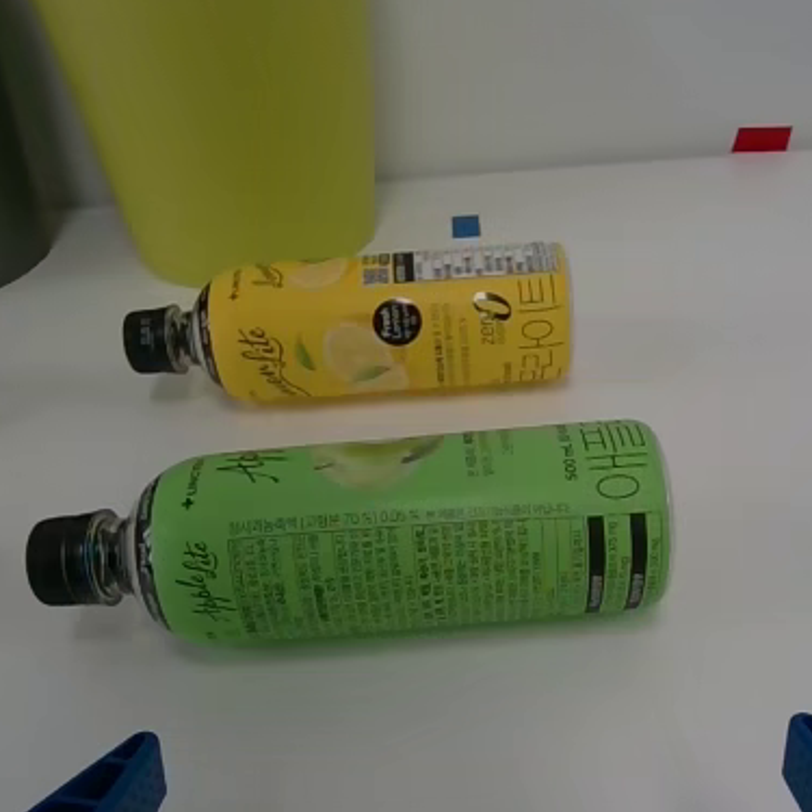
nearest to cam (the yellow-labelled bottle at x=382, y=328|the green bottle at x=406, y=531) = The green bottle.
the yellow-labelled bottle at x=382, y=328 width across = 60mm.
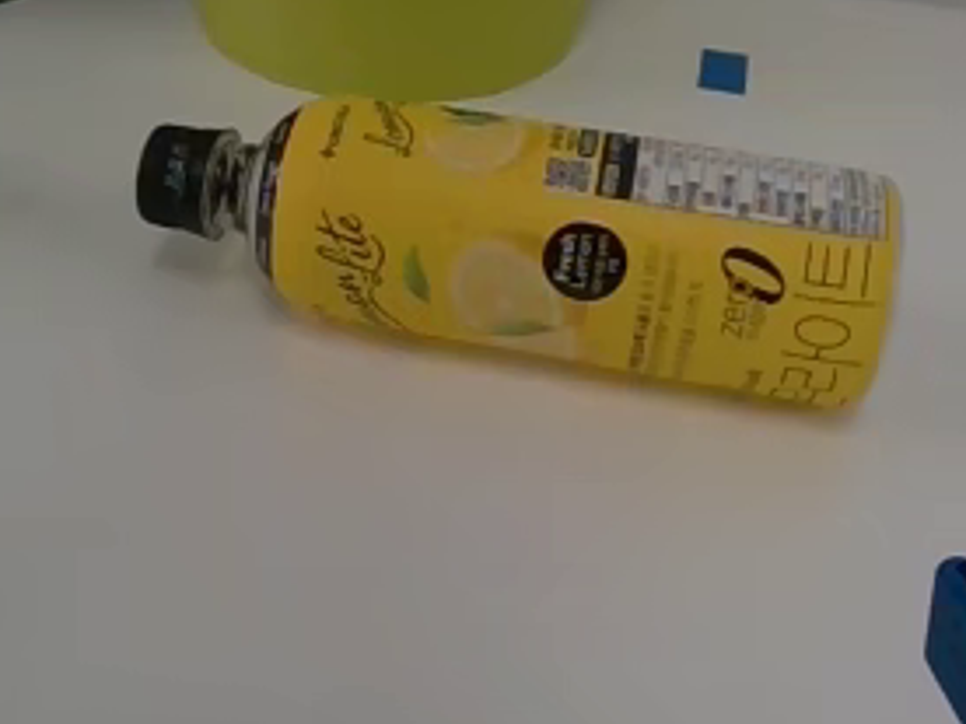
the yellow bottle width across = 63mm.
